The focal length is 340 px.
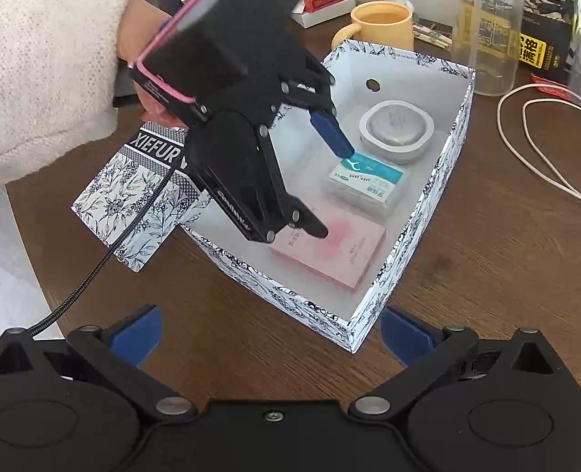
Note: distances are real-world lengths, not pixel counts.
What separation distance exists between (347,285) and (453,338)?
21.7 cm

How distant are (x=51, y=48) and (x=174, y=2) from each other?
1.703 ft

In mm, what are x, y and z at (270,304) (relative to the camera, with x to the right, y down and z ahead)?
(-19, 64, 315)

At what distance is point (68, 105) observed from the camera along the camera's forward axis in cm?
17.1

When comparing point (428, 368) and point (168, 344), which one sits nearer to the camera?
point (428, 368)

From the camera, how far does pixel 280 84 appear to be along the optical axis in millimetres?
208

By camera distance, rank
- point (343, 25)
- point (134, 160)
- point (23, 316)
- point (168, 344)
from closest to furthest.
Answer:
point (168, 344), point (134, 160), point (343, 25), point (23, 316)

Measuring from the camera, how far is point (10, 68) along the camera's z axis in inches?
5.17

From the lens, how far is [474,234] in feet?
0.987

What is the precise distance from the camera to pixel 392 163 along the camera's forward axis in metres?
0.333

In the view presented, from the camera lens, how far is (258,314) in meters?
0.314

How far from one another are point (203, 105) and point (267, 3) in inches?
2.57

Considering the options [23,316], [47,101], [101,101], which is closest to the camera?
[47,101]

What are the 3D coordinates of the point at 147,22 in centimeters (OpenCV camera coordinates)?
(-9.4, -14.2, 17.9)

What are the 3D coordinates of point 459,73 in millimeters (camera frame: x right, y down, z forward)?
(173, -161, 283)

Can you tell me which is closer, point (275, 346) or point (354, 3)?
point (275, 346)

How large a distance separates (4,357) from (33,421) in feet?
0.104

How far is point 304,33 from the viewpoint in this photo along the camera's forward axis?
21.78 inches

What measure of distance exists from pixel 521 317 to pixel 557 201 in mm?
146

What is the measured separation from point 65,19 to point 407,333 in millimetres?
247

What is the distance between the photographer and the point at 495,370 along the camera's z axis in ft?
0.213

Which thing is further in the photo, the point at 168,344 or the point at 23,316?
the point at 23,316

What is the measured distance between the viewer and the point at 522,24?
0.330 m
